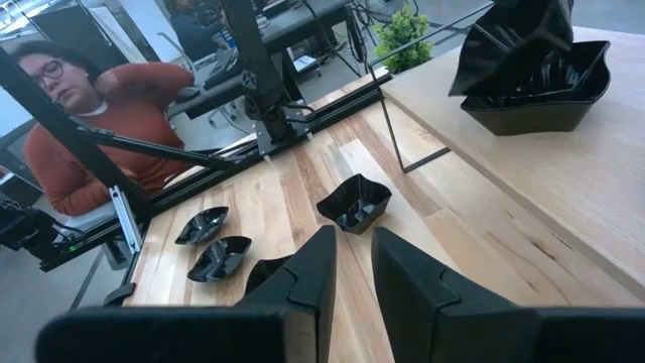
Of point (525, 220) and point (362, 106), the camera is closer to point (525, 220).
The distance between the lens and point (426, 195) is 46.4 cm.
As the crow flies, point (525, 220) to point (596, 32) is 20.1 cm.
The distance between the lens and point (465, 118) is 30.6 cm.
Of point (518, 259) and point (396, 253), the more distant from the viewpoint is point (518, 259).
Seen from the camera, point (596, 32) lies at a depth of 32.2 cm.
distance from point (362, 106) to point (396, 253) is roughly 71.6 cm
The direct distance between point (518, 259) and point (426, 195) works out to 15.2 cm.
